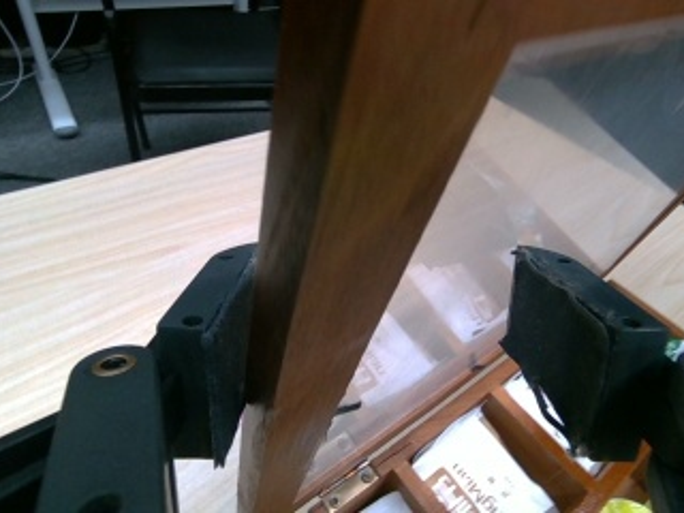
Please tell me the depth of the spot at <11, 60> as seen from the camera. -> about 1647 millimeters
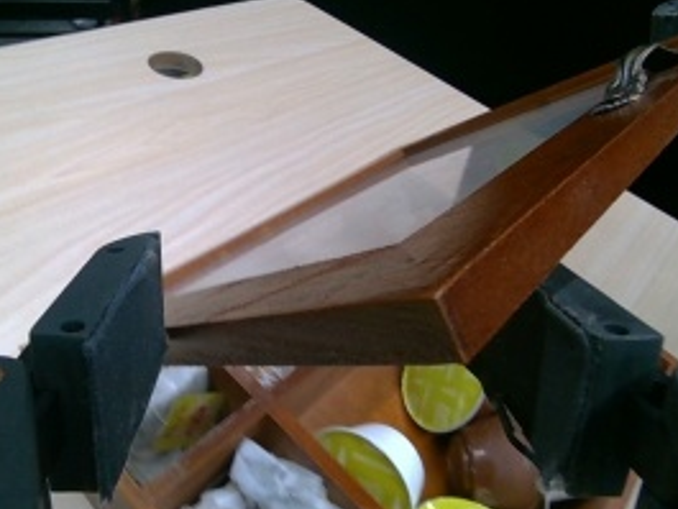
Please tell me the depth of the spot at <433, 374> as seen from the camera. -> about 288 millimeters
